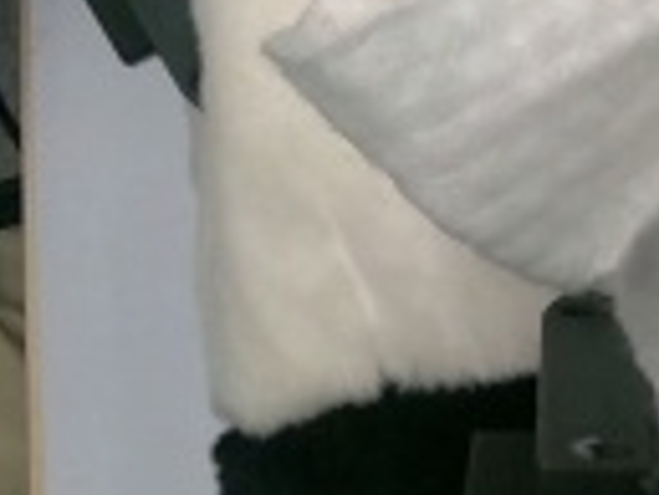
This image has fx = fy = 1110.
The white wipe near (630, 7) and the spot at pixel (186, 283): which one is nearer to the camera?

the white wipe near (630, 7)

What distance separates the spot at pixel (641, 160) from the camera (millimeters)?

approximately 85 millimeters

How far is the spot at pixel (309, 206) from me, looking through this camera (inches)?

approximately 5.2 inches

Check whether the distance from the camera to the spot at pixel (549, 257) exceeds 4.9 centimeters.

yes

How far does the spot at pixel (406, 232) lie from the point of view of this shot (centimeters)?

approximately 11.2 centimeters

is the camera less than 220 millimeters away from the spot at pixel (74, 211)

no

